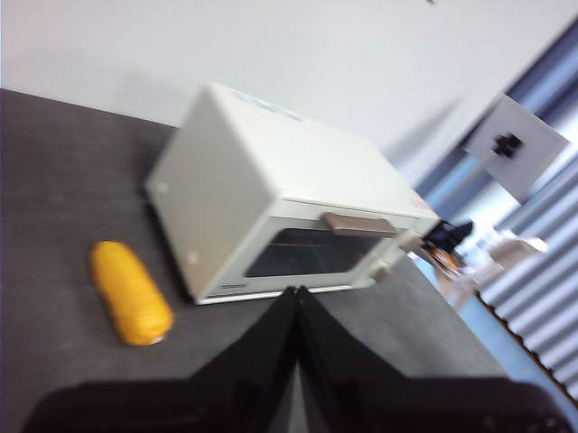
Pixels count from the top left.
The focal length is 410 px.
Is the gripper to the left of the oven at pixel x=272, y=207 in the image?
No
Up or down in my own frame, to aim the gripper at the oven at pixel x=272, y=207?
Down
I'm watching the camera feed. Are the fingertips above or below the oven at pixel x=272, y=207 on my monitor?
Below
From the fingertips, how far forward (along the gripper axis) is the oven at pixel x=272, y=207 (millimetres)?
280 millimetres
